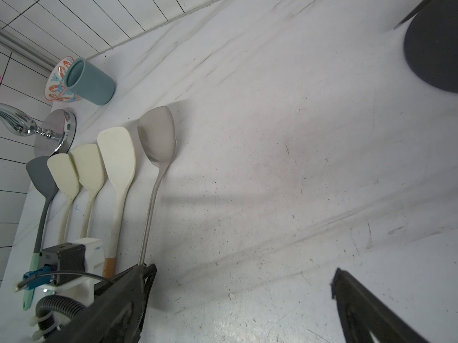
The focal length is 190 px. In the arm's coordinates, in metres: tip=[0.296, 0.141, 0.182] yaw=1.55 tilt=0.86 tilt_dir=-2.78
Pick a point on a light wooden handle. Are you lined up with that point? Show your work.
Light wooden handle: at (106, 270)
Where the gripper would land if it went straight down: (291, 255)
Offset right in the image ≈ -0.315 m
Offset up in the image ≈ -0.035 m
Image right, in the arm's axes = (cos(yaw), sin(yaw)) = (cos(1.55), sin(1.55)) = (0.021, 1.000)
Image up, in the arm's axes = (-sin(yaw), cos(yaw)) = (-1.000, 0.021)
Move = offset right × image right + offset up × image up = -0.315 × (0.021, 1.000) + (-0.035) × (-1.000, 0.021) = (0.028, -0.316) m
Target = tip + move = (0.296, 0.141) + (0.028, -0.316) = (0.324, -0.175) m
Distance to move = √(0.028² + (-0.316)²) = 0.317 m
Lined up (within 0.02 m)? 0.317 ≥ 0.02, so no
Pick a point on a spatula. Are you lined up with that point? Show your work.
Spatula: at (116, 145)
Where the gripper would land if it went straight down: (291, 255)
Offset right in the image ≈ -0.308 m
Offset up in the image ≈ 0.173 m
Image right, in the arm's axes = (cos(yaw), sin(yaw)) = (cos(1.55), sin(1.55)) = (0.021, 1.000)
Image up, in the arm's axes = (-sin(yaw), cos(yaw)) = (-1.000, 0.021)
Move = offset right × image right + offset up × image up = -0.308 × (0.021, 1.000) + 0.173 × (-1.000, 0.021) = (-0.179, -0.304) m
Target = tip + move = (0.296, 0.141) + (-0.179, -0.304) = (0.117, -0.163) m
Distance to move = √((-0.179)² + (-0.304)²) = 0.353 m
Lined up (within 0.02 m)? 0.353 ≥ 0.02, so no
